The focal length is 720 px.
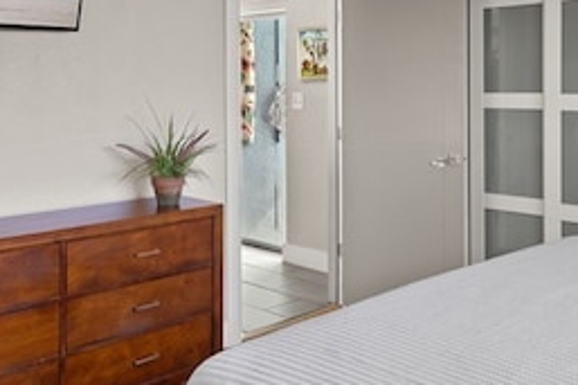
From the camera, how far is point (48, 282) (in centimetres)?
310

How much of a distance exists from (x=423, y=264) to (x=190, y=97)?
1.79m

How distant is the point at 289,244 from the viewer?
605 cm

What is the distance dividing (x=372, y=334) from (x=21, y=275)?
1.59m

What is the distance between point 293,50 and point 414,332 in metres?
3.99

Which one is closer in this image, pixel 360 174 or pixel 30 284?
pixel 30 284

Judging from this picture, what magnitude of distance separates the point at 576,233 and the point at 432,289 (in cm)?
217

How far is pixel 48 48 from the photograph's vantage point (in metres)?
3.42

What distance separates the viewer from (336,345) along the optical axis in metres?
1.96

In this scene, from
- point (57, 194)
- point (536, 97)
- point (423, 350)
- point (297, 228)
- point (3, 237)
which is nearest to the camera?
point (423, 350)

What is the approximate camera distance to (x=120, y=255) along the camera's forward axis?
10.8 ft

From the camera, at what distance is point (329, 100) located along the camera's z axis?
4998 millimetres

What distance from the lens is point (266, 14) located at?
236 inches

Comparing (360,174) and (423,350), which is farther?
(360,174)

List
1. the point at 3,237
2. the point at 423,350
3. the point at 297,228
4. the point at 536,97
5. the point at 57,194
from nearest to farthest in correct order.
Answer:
the point at 423,350, the point at 3,237, the point at 57,194, the point at 536,97, the point at 297,228

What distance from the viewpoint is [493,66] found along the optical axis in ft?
14.7

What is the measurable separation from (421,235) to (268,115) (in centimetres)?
220

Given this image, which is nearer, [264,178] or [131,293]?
[131,293]

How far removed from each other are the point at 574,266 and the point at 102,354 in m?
1.96

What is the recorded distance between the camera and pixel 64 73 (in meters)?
3.48

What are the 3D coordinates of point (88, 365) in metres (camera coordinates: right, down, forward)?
(-0.78, 0.68, 3.25)

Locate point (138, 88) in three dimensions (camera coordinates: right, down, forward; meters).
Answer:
(-0.73, -0.53, 3.71)

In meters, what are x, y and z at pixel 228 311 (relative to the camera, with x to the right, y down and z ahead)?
(-0.30, 0.63, 4.18)
